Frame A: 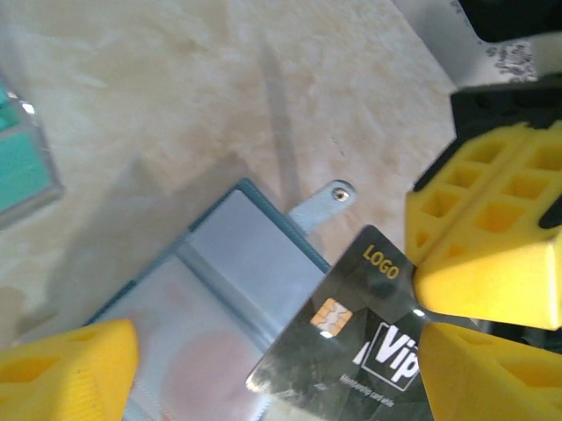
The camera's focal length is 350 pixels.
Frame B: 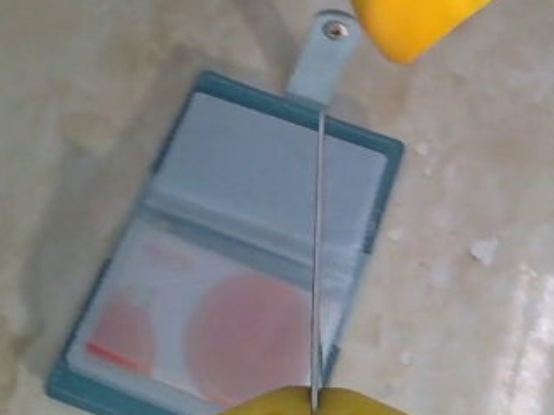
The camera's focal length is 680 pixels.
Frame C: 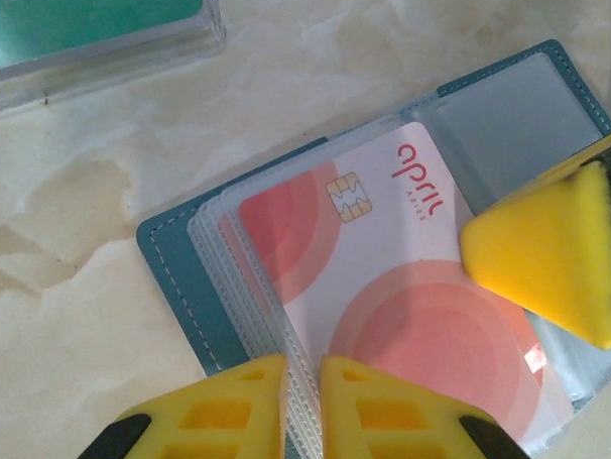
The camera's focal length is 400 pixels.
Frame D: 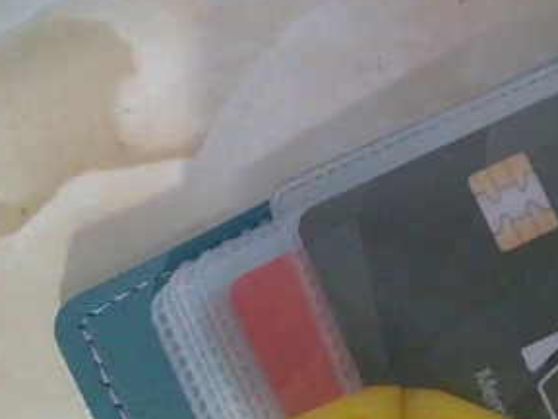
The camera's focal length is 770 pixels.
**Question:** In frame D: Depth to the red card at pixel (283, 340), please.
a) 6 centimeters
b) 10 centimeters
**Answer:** b

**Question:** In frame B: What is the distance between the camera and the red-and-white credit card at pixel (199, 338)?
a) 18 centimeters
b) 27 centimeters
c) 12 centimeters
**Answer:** b

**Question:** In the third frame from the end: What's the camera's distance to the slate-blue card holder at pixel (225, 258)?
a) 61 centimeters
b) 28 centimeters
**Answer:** b

